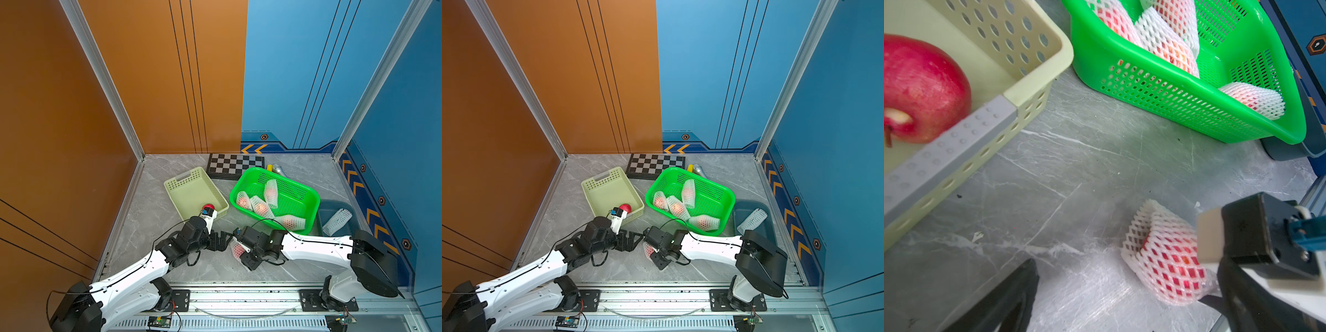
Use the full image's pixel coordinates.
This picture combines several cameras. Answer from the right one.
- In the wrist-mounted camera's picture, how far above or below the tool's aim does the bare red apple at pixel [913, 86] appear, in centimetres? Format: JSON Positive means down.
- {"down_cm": -7.7}
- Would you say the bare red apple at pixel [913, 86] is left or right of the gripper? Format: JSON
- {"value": "left"}
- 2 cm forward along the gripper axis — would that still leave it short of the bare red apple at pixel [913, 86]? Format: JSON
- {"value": true}
